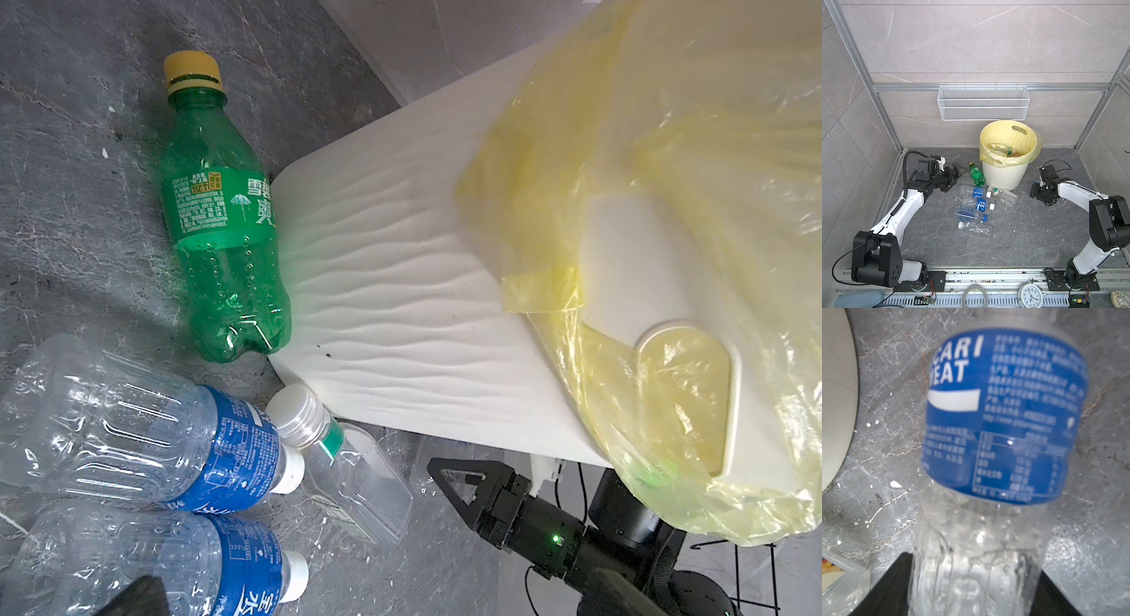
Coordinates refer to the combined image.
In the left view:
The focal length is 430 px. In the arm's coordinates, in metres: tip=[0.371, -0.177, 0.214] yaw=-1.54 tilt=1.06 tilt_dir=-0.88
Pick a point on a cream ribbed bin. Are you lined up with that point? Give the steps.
Cream ribbed bin: pixel (395, 278)
Going straight down, the gripper lands at: (32, 496)
Gap right in the picture ~ 0.109 m
Gap up in the picture ~ 0.104 m
Picture right, in the arm's axes = (cos(yaw), sin(yaw)) = (cos(-1.54), sin(-1.54)) = (0.031, -1.000)
Picture up, in the arm's axes = (-sin(yaw), cos(yaw)) = (1.000, 0.031)
Move = gap right * picture right + gap up * picture up = 0.109 * (0.031, -1.000) + 0.104 * (1.000, 0.031) = (0.107, -0.106) m
Target = tip + move = (0.371, -0.177) + (0.107, -0.106) = (0.478, -0.283) m
Length of the move = sqrt(0.107**2 + (-0.106)**2) = 0.151 m
Lined up (within 0.02 m)? 0.151 >= 0.02, so no
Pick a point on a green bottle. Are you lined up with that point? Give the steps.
Green bottle: pixel (221, 214)
Going straight down, the gripper lands at: (32, 496)
Gap right in the picture ~ 0.055 m
Gap up in the picture ~ 0.137 m
Picture right, in the arm's axes = (cos(yaw), sin(yaw)) = (cos(-1.54), sin(-1.54)) = (0.031, -1.000)
Picture up, in the arm's axes = (-sin(yaw), cos(yaw)) = (1.000, 0.031)
Move = gap right * picture right + gap up * picture up = 0.055 * (0.031, -1.000) + 0.137 * (1.000, 0.031) = (0.139, -0.051) m
Target = tip + move = (0.371, -0.177) + (0.139, -0.051) = (0.510, -0.228) m
Length of the move = sqrt(0.139**2 + (-0.051)**2) = 0.148 m
Lined up (within 0.02 m)? 0.148 >= 0.02, so no
